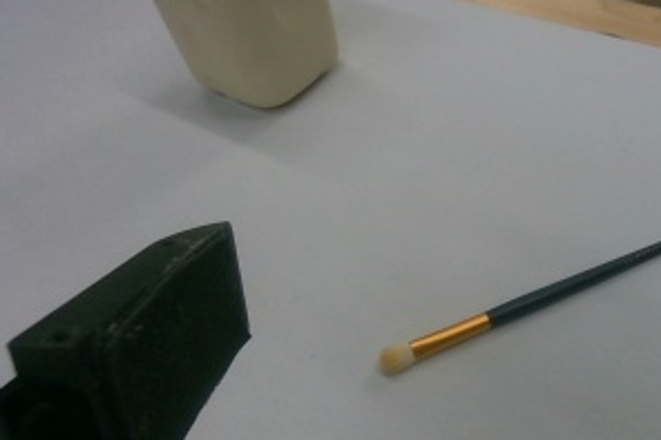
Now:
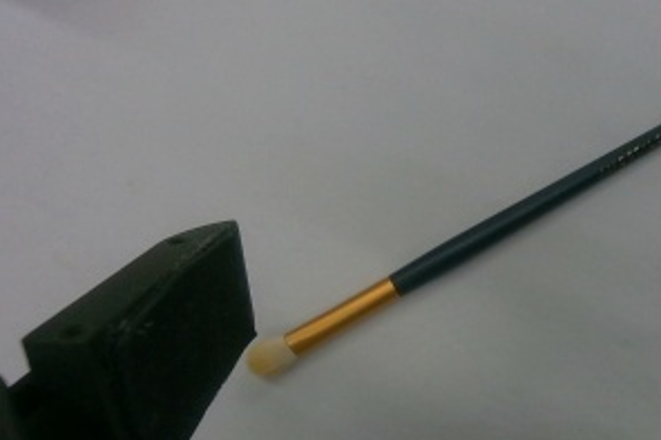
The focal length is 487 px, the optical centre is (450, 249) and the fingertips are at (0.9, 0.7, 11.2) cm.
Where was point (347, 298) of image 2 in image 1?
[455, 323]
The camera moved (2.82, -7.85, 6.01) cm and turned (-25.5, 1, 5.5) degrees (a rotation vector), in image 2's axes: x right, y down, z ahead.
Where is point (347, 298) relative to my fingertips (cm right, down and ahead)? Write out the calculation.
Match in image 1: (455, 323)
Lens distortion: small
With the camera's turn undone = (455, 323) rotated by (25.5, -1, -5.5) degrees = (443, 101)
Parallax in y = 101 - 298 = -197 px
Pixels from centre = 101 - 249 = -148 px
Depth = (focal length * move down - pixels from centre * move ahead) / parallax = (487 * (-7.85) - (-148) * 6.01) / (-197) = (-3822.95 - (-889.48)) / (-197) = -2933.47 / (-197) = 14.9 cm
Right of the camera = (x - centre x) * depth / focal length = (347 - 450) * 14.9 / 487 = -3.2 cm
Down from the camera = (y - centre y) * depth / focal length = (298 - 249) * 14.9 / 487 = 1.5 cm
Offset = (right, down, depth) - fingertips = (-3.2, 1.5, 14.9) - (0.9, 0.7, 11.2) = (-4.1, 0.8, 3.7) cm
Would the fingertips close on that exact spot? no
